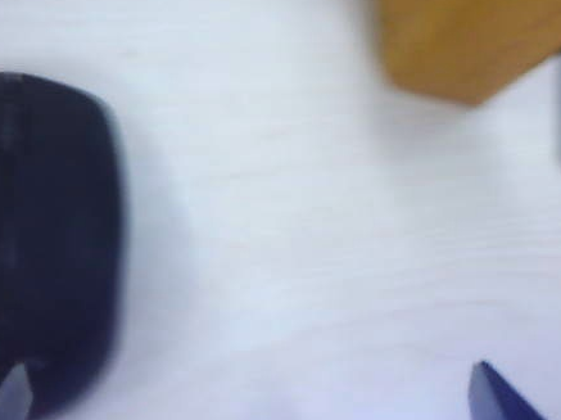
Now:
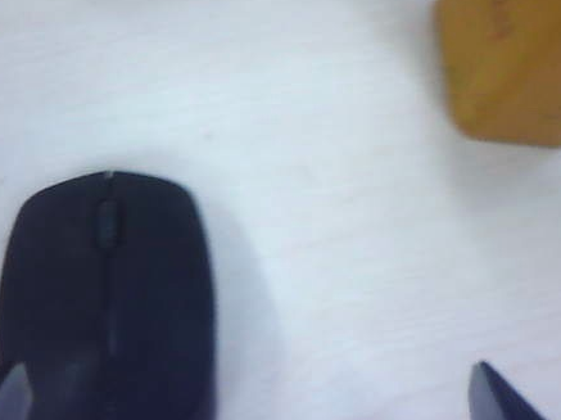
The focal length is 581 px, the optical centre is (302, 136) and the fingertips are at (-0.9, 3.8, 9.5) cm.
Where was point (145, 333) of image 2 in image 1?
[47, 246]
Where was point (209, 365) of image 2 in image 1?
[113, 288]
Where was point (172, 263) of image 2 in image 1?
[82, 176]
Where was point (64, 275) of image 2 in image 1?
out of view
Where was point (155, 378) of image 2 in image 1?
[56, 293]
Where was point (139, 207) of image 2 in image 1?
[46, 114]
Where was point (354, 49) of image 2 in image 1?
out of view
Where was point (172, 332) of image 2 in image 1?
[78, 247]
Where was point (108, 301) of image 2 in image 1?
[7, 209]
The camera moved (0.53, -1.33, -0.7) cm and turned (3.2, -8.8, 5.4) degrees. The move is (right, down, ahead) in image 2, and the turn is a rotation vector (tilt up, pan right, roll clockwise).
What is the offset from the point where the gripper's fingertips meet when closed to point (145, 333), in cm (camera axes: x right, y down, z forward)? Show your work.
Same point in image 1: (47, 246)
Lens distortion: small
Without the rotation = (47, 246) rotated by (-3.2, 8.8, -5.4) degrees = (157, 292)
Disparity in y = 292 - 333 = -41 px
Pixels from centre = 292 - 136 = 156 px
Depth = (focal length * move down - pixels from centre * move ahead) / disparity = (581 * (-1.33) - 156 * (-0.7)) / (-41) = (-772.73 - (-109.2)) / (-41) = -663.53 / (-41) = 16.2 cm
Right of the camera = (x - centre x) * depth / focal length = (145 - 302) * 16.2 / 581 = -4.4 cm
Down from the camera = (y - centre y) * depth / focal length = (333 - 136) * 16.2 / 581 = 5.5 cm
Offset = (right, down, depth) - fingertips = (-4.4, 5.5, 16.2) - (-0.9, 3.8, 9.5) = (-3.5, 1.7, 6.7) cm
Between the fingers? no
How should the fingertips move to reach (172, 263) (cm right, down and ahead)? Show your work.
Same point in image 1: (82, 176)
Lens distortion: small
Without the rotation = (82, 176) rotated by (-3.2, 8.8, -5.4) degrees = (184, 222)
Disparity in y = 222 - 263 = -41 px
Pixels from centre = 222 - 136 = 86 px
Depth = (focal length * move down - pixels from centre * move ahead) / disparity = (581 * (-1.33) - 86 * (-0.7)) / (-41) = (-772.73 - (-60.2)) / (-41) = -712.53 / (-41) = 17.4 cm
Right of the camera = (x - centre x) * depth / focal length = (172 - 302) * 17.4 / 581 = -3.9 cm
Down from the camera = (y - centre y) * depth / focal length = (263 - 136) * 17.4 / 581 = 3.8 cm
Offset = (right, down, depth) - fingertips = (-3.9, 3.8, 17.4) - (-0.9, 3.8, 9.5) = (-3.0, 0.0, 7.9) cm
Between the fingers? no
